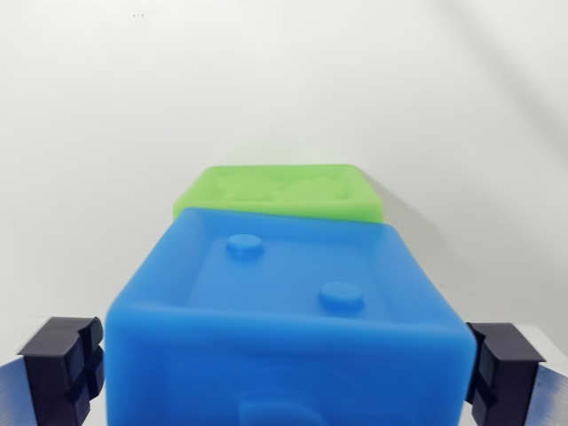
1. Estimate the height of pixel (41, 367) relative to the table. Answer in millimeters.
80
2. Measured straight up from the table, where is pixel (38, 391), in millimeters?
80
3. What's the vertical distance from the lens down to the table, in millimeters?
155
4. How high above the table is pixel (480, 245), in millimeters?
0
